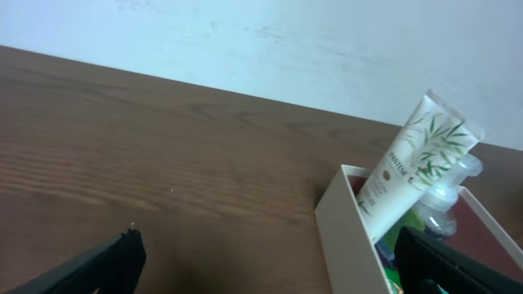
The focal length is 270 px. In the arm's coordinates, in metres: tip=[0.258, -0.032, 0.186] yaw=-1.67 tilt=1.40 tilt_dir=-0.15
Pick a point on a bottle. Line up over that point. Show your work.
Bottle: pixel (429, 216)
Going straight down, the gripper lands: below the image
Error right in the image ≈ 0.206 m
Error up in the image ≈ 0.124 m
Image right, in the arm's axes = (cos(yaw), sin(yaw)) = (cos(-1.67), sin(-1.67)) = (-0.099, -0.995)
Image up, in the arm's axes = (-sin(yaw), cos(yaw)) = (0.995, -0.099)
Move = error right * image right + error up * image up = 0.206 * (-0.099, -0.995) + 0.124 * (0.995, -0.099) = (0.103, -0.217) m
New position = tip + move = (0.258, -0.032) + (0.103, -0.217) = (0.361, -0.249) m
Distance to move = sqrt(0.103^2 + (-0.217)^2) = 0.240 m
Lined up before the move (within 0.02 m)? 0.240 >= 0.02, so no
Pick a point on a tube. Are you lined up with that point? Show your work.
Tube: pixel (436, 138)
Going straight down, the gripper lands: below the image
Error right in the image ≈ 0.160 m
Error up in the image ≈ 0.136 m
Image right, in the arm's axes = (cos(yaw), sin(yaw)) = (cos(-1.67), sin(-1.67)) = (-0.099, -0.995)
Image up, in the arm's axes = (-sin(yaw), cos(yaw)) = (0.995, -0.099)
Move = error right * image right + error up * image up = 0.160 * (-0.099, -0.995) + 0.136 * (0.995, -0.099) = (0.119, -0.173) m
New position = tip + move = (0.258, -0.032) + (0.119, -0.173) = (0.377, -0.205) m
Distance to move = sqrt(0.119^2 + (-0.173)^2) = 0.210 m
Lined up (within 0.02 m)? 0.210 >= 0.02, so no
